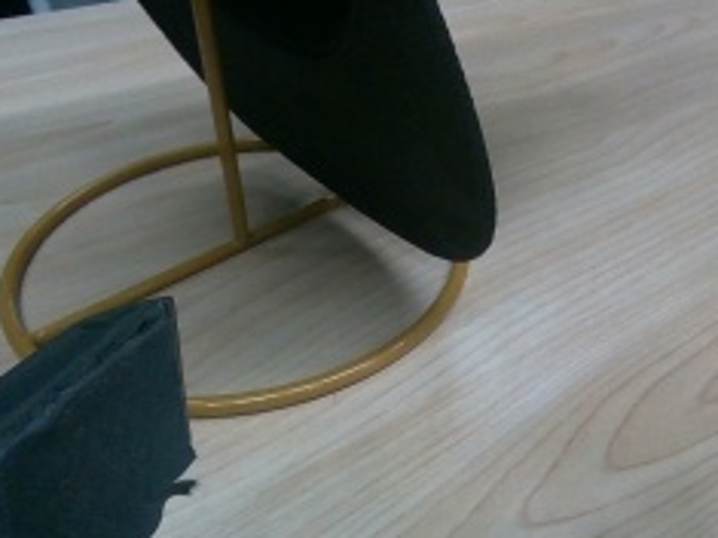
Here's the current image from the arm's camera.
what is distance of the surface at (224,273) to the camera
0.239 m

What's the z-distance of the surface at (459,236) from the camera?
0.182 m

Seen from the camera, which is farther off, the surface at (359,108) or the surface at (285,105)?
The surface at (285,105)

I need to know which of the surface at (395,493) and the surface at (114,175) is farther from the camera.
The surface at (114,175)

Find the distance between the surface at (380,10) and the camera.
0.141 m

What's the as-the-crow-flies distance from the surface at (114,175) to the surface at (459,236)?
0.171 m

